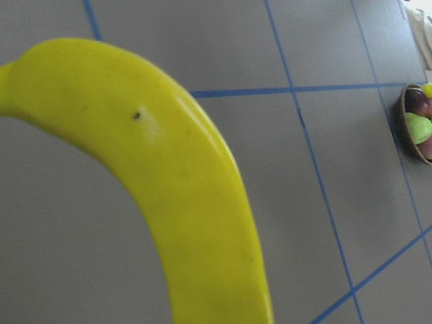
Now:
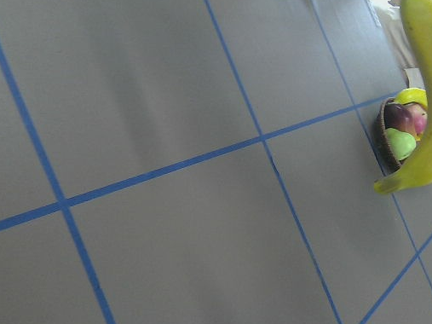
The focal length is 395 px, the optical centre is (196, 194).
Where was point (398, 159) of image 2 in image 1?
[415, 143]
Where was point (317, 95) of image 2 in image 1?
[344, 65]
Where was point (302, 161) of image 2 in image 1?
[325, 121]
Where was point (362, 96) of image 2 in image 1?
[385, 78]
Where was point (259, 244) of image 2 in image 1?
[281, 183]
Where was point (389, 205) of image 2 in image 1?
[401, 183]
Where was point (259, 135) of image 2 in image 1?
[289, 86]
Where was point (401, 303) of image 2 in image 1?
[404, 274]
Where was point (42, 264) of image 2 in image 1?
hidden
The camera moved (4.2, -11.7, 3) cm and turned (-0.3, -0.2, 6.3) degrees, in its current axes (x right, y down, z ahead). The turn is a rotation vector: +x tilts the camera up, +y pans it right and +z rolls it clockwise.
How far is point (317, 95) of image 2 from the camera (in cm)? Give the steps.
Same point in image 1: (344, 65)
Lens distortion: small
With the camera's turn undone = (344, 65) rotated by (0.3, 0.2, -6.3) degrees = (331, 47)
Shift in y = 47 - 95 = -48 px
Pixels from centre = 47 - 194 = -147 px
Depth = (focal length * move down - pixels from centre * move ahead) / shift = (395 * (-11.7) - (-147) * 3) / (-48) = (-4621.5 - (-441)) / (-48) = -4180.5 / (-48) = 87.1 cm
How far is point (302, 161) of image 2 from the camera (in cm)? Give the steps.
Same point in image 1: (325, 121)
Lens distortion: small
With the camera's turn undone = (325, 121) rotated by (0.3, 0.2, -6.3) degrees = (318, 105)
Shift in y = 105 - 161 = -56 px
Pixels from centre = 105 - 194 = -89 px
Depth = (focal length * move down - pixels from centre * move ahead) / shift = (395 * (-11.7) - (-89) * 3) / (-56) = (-4621.5 - (-267)) / (-56) = -4354.5 / (-56) = 77.8 cm
